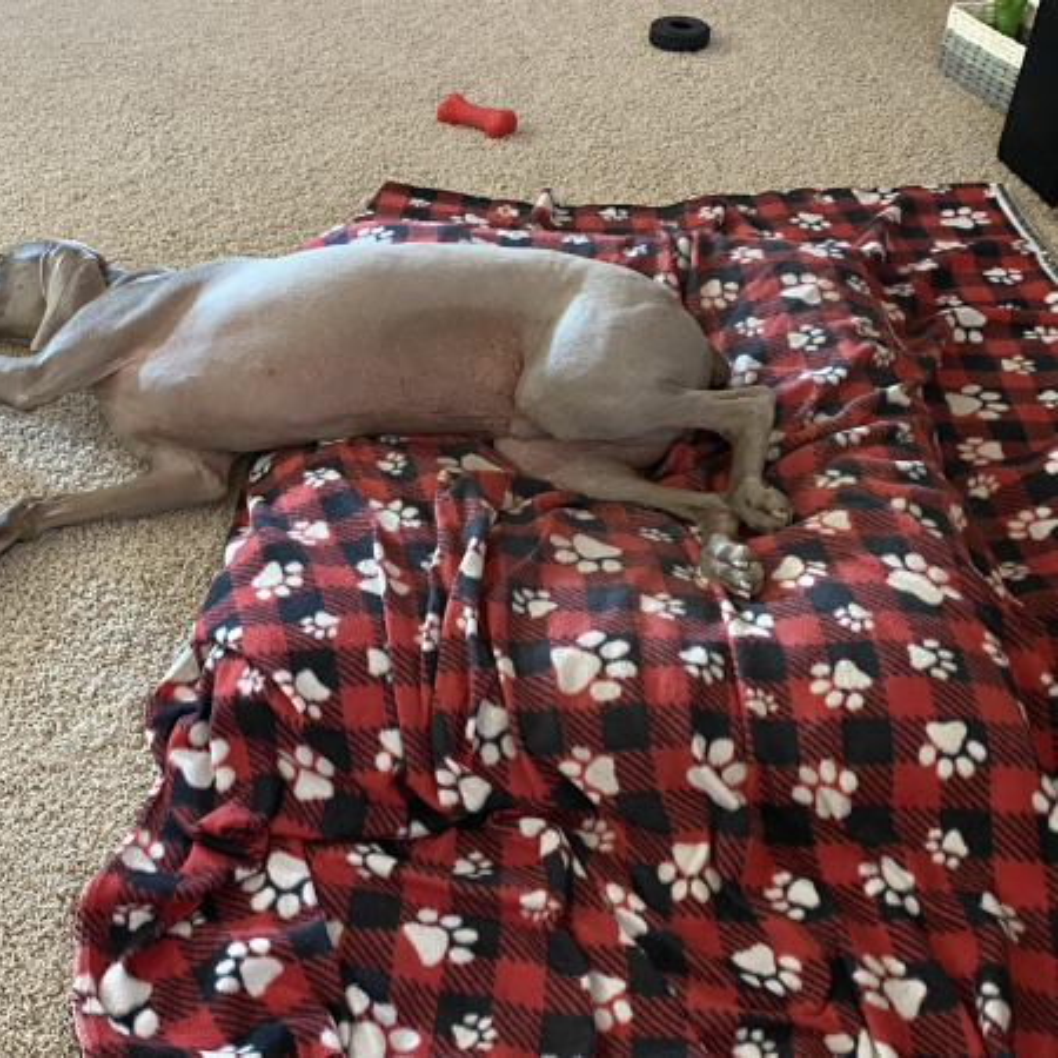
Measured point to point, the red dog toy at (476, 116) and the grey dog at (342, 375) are 91 cm apart.
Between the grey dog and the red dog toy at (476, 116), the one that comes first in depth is the grey dog.
